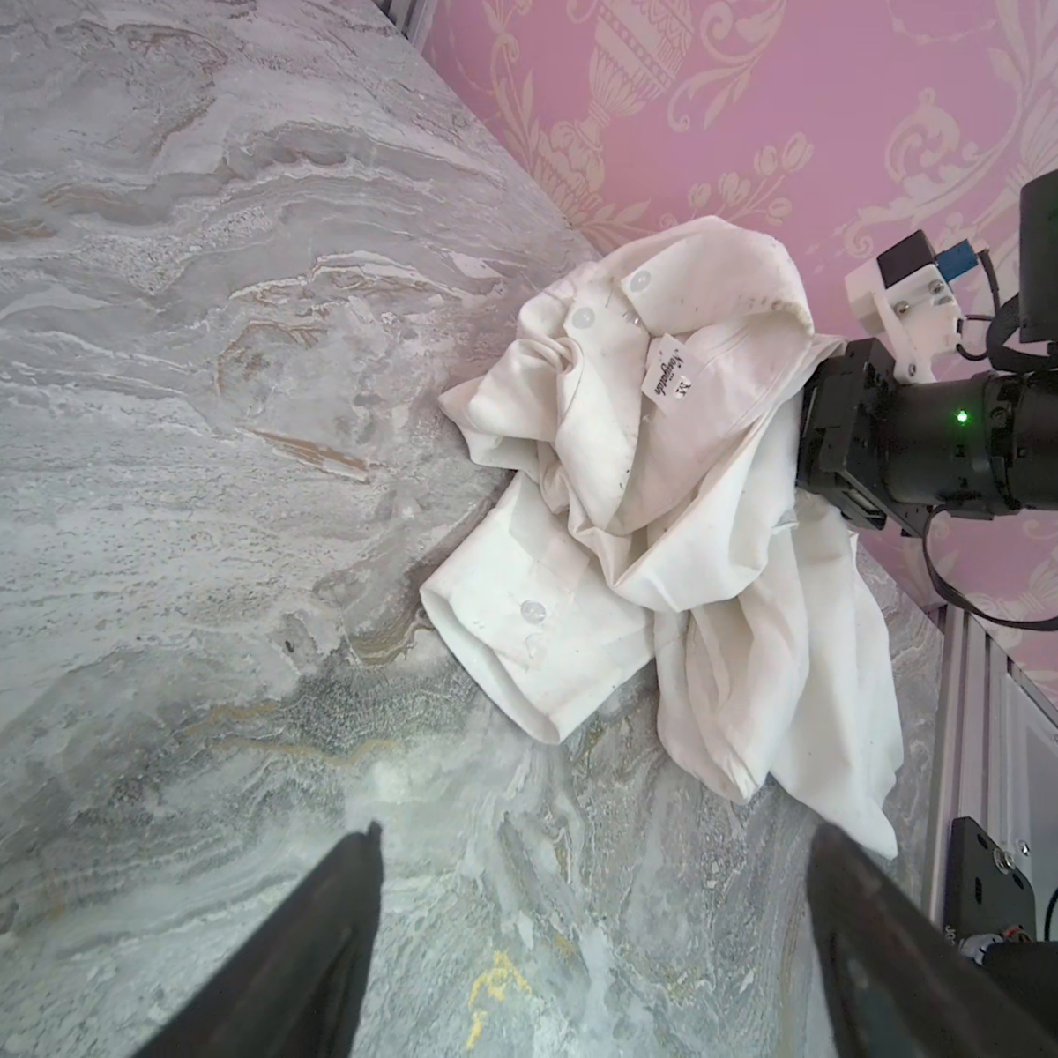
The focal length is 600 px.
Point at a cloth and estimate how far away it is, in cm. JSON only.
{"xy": [629, 582], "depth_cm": 27.8}
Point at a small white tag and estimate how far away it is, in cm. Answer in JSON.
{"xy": [669, 372], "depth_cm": 30.9}
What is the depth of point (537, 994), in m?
0.22
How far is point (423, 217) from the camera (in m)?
0.40
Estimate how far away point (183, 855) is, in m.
0.19
